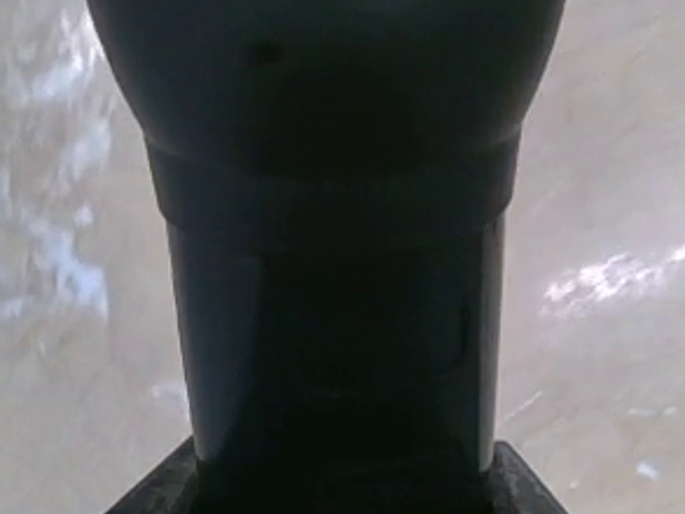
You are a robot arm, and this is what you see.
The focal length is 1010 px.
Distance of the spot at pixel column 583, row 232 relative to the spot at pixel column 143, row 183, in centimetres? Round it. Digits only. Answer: 12
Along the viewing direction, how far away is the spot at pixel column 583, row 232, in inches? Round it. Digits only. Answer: 11
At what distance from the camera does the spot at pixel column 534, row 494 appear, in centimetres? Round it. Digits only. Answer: 11
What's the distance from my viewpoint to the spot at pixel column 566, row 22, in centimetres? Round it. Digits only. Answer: 26
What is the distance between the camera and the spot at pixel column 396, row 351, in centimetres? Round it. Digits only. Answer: 10
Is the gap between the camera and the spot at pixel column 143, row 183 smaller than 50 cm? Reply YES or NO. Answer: YES
